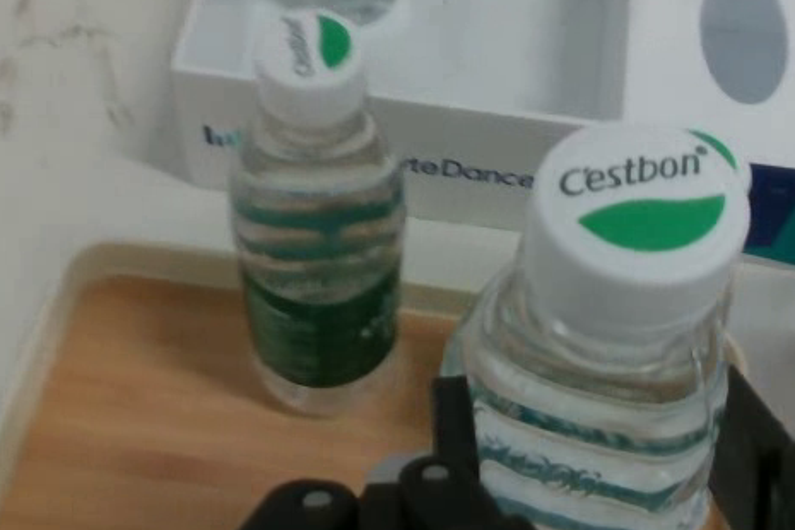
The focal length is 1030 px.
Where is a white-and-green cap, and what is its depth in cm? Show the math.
Pixel: (310, 76)
Edge pixels: (310, 11), (310, 127)
Span in the image = 127 - 11 = 116 px
Real span: about 3.6 cm
Distance = focal length * real span / span in the image = 1030 * 3.6 / 116 = 32.0 cm
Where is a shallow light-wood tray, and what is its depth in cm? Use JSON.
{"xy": [144, 441], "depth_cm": 41.3}
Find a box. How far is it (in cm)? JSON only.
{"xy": [549, 16], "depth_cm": 55.0}
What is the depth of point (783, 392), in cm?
45.0
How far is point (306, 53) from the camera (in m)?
0.300
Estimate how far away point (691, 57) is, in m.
0.458
